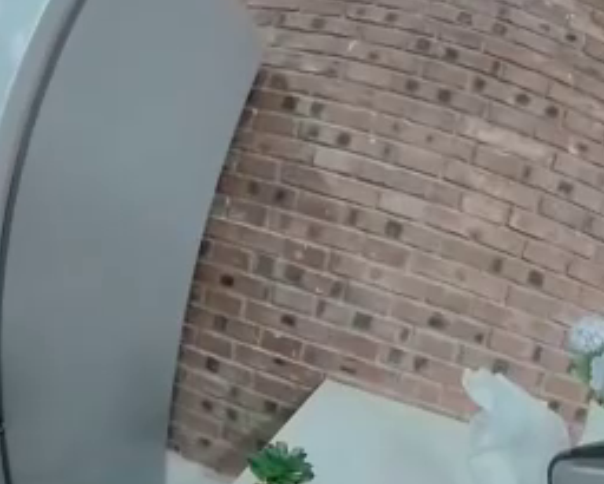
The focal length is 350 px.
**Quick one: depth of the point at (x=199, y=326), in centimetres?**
98.1

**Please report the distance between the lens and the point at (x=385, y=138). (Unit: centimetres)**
88.4

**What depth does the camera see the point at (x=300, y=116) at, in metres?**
0.956

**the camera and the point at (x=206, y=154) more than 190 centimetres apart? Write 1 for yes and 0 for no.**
0

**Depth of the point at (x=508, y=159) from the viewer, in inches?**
31.1

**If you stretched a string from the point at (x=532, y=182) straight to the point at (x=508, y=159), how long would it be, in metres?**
0.081

